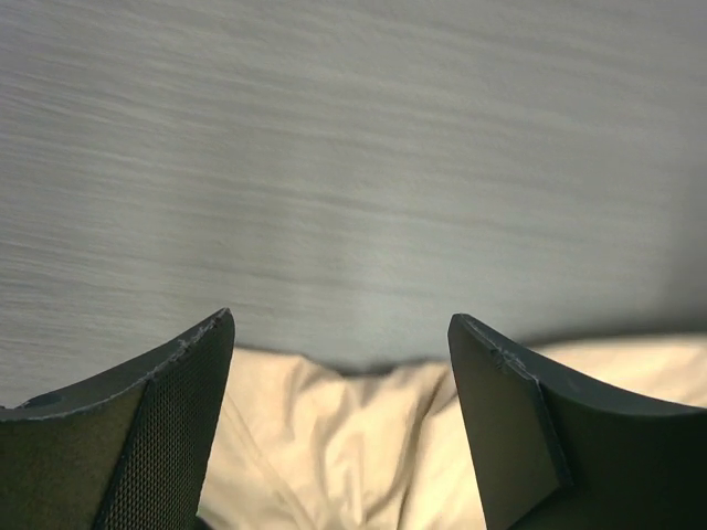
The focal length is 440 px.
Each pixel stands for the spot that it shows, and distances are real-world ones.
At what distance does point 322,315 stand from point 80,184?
0.21 metres

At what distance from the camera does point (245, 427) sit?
13.51 inches

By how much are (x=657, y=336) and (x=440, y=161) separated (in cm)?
25.4

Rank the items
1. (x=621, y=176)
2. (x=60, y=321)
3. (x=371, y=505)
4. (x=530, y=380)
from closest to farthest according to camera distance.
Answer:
(x=530, y=380), (x=60, y=321), (x=371, y=505), (x=621, y=176)

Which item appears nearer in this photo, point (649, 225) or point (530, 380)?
point (530, 380)

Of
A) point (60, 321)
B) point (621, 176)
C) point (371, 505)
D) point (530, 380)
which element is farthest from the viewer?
point (621, 176)

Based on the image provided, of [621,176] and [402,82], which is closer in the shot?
[402,82]

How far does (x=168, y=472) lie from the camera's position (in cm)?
9.2

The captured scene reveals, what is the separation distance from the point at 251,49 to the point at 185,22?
0.05 m

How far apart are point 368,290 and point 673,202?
287mm

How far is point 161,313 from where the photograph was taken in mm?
335

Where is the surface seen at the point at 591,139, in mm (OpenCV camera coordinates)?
(205, -111, 372)

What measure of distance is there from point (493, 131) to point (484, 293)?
0.14 meters

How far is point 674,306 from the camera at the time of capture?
0.39 metres

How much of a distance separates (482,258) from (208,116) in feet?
0.81

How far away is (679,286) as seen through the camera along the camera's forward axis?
1.274 feet

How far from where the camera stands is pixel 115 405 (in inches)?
2.81

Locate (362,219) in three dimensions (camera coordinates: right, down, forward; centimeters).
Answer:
(0.7, -3.9, 35.1)

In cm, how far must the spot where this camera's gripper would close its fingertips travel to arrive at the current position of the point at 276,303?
20.5

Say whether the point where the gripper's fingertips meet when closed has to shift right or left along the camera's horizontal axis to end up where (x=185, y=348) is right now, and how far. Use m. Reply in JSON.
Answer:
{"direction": "left", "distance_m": 0.038}

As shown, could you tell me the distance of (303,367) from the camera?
0.35 m

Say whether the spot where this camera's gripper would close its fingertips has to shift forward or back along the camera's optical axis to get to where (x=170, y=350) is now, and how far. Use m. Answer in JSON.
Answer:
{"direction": "back", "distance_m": 0.046}

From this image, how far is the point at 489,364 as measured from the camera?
0.350ft

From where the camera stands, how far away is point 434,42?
0.35 metres

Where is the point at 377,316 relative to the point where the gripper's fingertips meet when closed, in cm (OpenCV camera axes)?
(2.2, 2.2, 20.6)

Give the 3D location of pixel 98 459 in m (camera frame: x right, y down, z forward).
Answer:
(-0.039, 0.030, 0.066)
